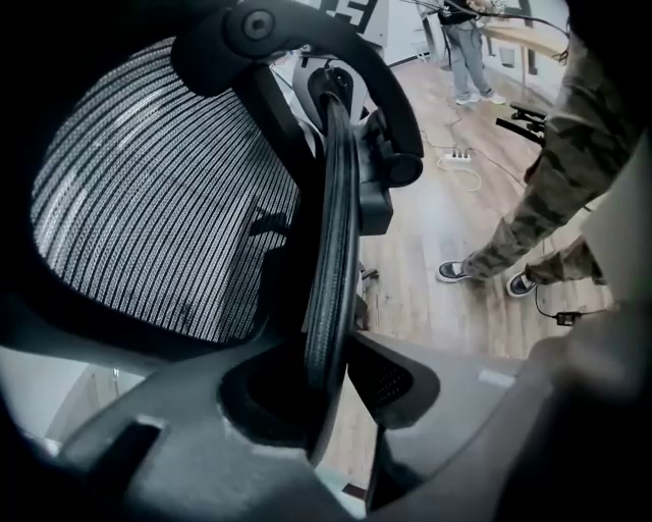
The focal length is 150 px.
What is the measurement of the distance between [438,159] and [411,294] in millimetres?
985

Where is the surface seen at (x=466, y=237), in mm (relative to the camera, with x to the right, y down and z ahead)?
(774, -124, 674)

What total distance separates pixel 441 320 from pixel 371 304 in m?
0.40

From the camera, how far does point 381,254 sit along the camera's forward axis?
0.95 metres

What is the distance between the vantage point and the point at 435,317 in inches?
26.19

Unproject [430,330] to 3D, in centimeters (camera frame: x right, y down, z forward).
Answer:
(53.5, 36.7, 65.9)

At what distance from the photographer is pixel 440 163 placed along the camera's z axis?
0.84 metres

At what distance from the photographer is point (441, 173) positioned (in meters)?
0.82

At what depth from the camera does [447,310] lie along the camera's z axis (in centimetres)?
63.9

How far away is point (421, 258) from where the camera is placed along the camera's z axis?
79.7 centimetres

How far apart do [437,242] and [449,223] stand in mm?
139

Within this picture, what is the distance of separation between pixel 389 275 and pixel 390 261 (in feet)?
0.29

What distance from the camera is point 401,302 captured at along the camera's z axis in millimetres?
794

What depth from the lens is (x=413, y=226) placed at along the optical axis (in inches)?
34.32

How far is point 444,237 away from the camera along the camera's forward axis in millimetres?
746

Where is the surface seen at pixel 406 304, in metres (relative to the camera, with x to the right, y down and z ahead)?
(0.446, 0.248, 0.775)

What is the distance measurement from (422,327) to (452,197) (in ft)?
2.62

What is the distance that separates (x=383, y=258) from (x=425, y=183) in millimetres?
609
